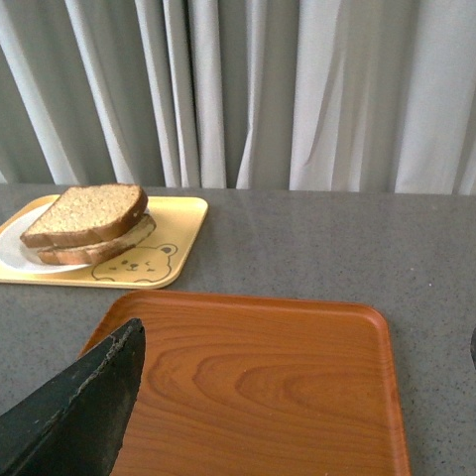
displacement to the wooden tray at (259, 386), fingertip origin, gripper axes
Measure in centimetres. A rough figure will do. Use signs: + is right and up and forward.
-2, -23, +17
